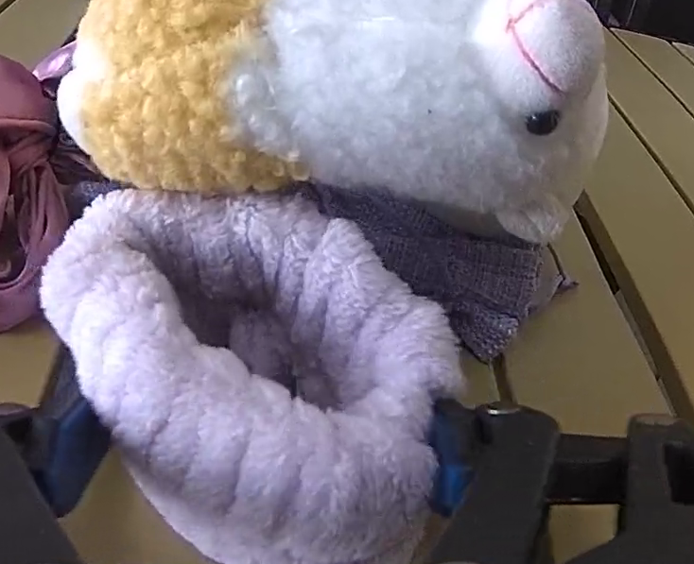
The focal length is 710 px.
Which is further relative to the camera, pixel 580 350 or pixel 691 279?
pixel 691 279

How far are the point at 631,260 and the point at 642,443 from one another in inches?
7.15

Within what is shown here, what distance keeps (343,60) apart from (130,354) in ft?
0.206

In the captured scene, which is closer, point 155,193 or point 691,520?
point 691,520

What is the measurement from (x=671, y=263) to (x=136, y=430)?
22.3 centimetres

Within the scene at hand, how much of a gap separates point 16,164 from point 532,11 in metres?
0.138

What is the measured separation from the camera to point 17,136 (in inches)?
6.83

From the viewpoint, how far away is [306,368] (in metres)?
0.142

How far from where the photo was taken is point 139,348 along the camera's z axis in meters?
0.112

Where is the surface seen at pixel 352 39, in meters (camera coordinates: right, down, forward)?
(0.001, -0.043, 0.121)

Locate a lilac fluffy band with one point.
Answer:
(225, 386)

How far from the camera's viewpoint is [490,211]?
0.138 meters

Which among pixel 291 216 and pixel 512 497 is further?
pixel 291 216

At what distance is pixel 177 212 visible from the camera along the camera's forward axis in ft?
0.449

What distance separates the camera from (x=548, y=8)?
118mm

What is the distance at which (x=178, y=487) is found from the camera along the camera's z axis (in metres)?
0.109

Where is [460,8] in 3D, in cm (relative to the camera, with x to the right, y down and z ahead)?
(2.2, -5.0, 12.2)

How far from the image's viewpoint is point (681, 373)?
8.31 inches
